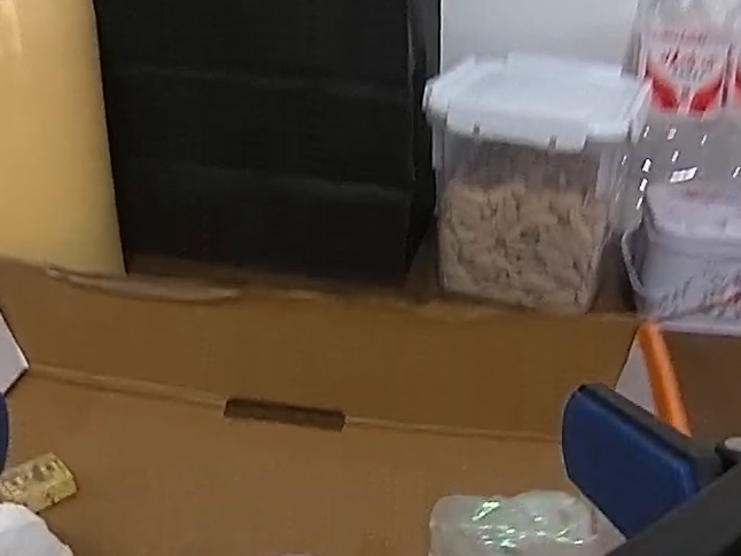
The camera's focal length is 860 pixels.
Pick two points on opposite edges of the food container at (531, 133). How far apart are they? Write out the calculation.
True span ~ 10.3 cm
Edges: (437, 162), (614, 193)
Apparent span = sqrt((614 - 437)**2 + (193 - 162)**2) = 180 px
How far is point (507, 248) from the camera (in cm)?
48.3
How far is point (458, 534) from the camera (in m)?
0.261
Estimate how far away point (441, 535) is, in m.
0.265
